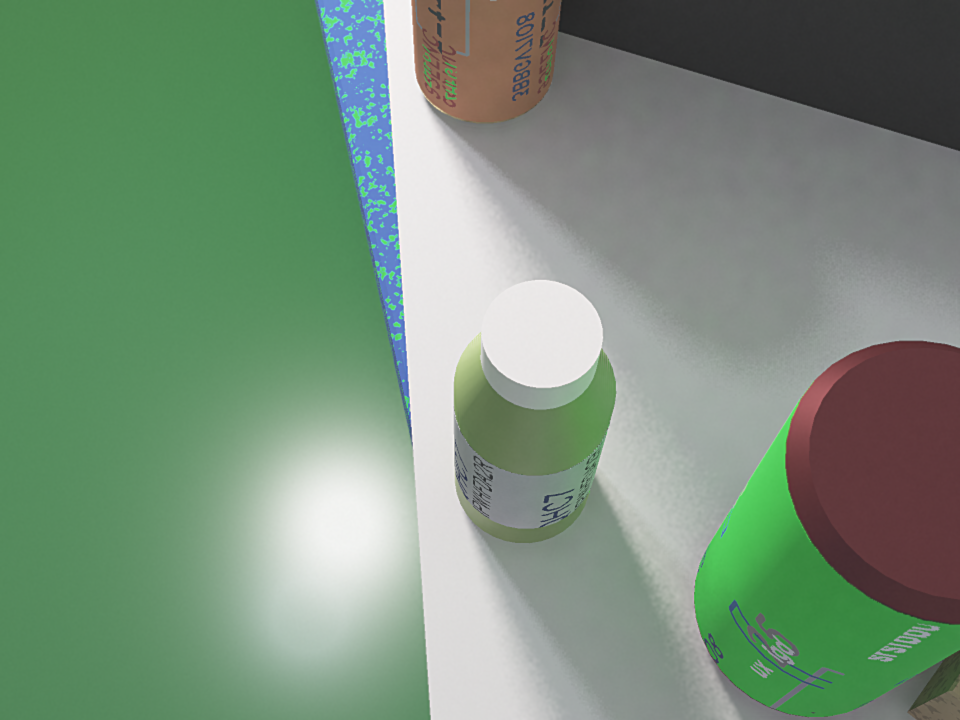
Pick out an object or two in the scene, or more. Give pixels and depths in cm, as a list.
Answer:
- bottle (531, 412): 29.9 cm

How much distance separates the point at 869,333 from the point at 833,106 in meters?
0.095

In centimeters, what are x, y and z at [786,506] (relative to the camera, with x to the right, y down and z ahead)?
(6.8, 3.2, 26.1)

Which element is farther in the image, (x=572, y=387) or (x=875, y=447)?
(x=572, y=387)

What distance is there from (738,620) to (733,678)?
0.039 m

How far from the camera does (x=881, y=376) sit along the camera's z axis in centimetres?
26.5

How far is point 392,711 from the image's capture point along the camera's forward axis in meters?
1.138

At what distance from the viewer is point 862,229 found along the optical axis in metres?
0.427

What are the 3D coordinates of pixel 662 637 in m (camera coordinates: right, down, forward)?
(0.056, 0.085, 0.361)

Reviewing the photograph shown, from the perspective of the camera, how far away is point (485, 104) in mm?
430

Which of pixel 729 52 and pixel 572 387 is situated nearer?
pixel 572 387

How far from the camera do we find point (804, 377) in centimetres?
40.0

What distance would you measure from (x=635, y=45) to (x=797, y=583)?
255 millimetres

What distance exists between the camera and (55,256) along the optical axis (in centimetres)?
135.6

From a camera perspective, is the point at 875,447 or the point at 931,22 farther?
the point at 931,22

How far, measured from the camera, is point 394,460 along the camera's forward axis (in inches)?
49.29

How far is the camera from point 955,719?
1.085 feet

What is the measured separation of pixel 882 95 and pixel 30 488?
1.035 meters
